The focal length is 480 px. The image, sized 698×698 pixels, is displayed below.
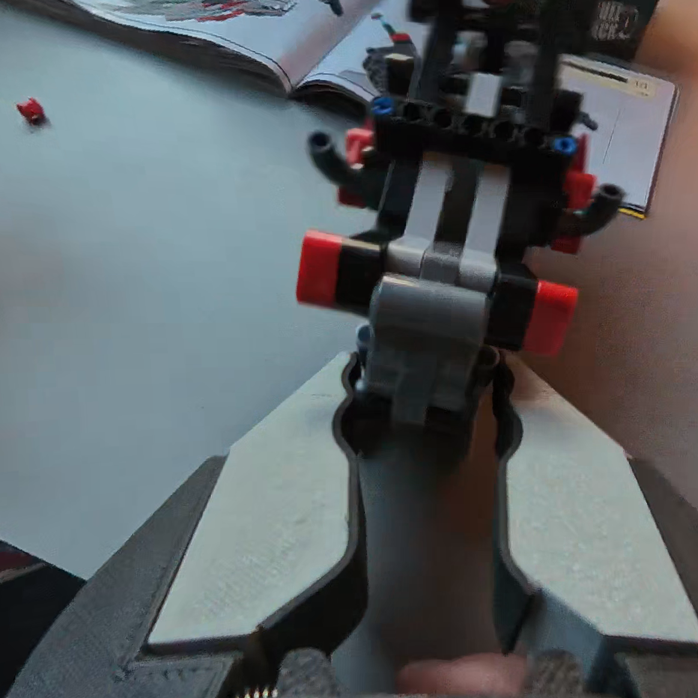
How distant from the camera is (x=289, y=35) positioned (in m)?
0.289

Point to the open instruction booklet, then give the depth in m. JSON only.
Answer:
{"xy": [202, 7], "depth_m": 0.312}

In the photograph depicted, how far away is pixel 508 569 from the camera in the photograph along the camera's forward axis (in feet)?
0.214

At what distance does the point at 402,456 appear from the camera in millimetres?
159

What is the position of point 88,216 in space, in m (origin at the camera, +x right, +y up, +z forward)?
(-0.104, 0.052, 0.233)

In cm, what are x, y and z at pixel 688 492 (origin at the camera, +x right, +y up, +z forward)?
(11.7, -4.9, 14.3)

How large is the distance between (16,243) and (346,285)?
0.580ft

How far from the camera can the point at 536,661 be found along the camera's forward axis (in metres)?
0.053

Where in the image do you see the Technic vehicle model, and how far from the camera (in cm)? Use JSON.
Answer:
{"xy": [467, 226], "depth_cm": 11.7}

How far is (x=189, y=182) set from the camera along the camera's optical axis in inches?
9.59

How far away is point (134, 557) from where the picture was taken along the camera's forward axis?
7.6 cm

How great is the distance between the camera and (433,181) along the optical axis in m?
0.118

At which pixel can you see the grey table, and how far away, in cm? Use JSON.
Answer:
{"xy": [102, 276], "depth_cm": 21.3}

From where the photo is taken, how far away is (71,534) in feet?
0.502
